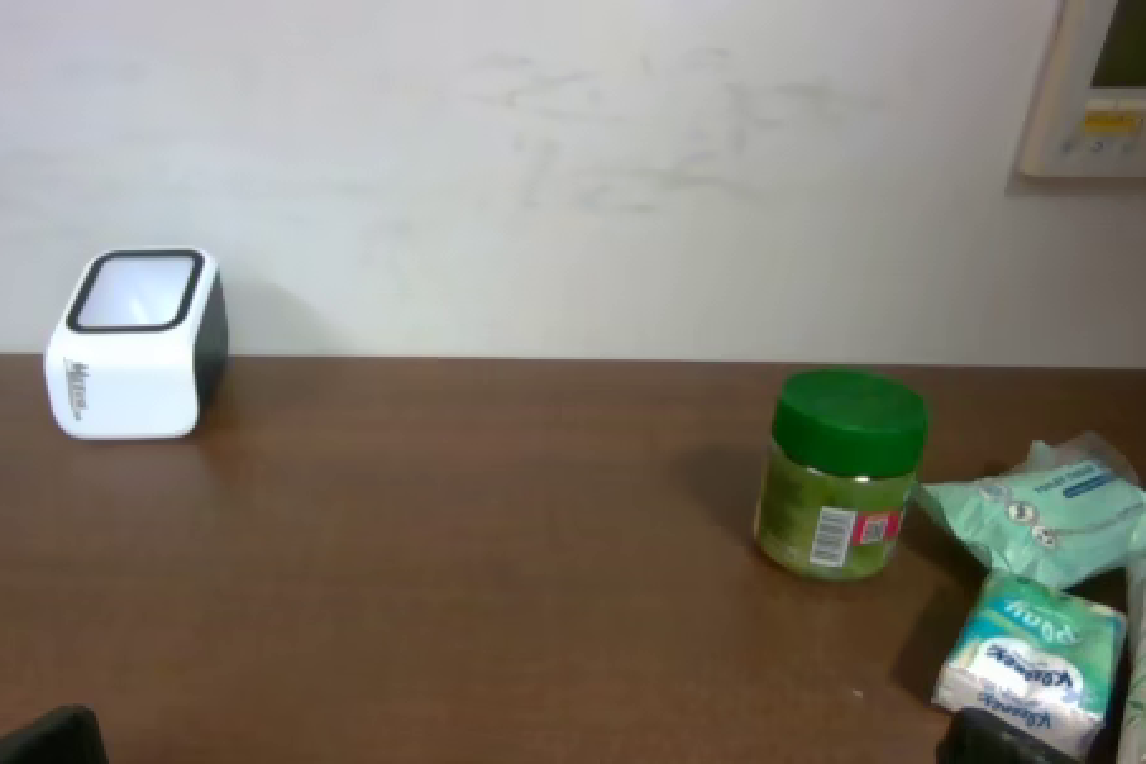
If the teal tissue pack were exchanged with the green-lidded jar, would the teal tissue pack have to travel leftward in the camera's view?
Yes
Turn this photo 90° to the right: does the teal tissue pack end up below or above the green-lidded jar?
Below
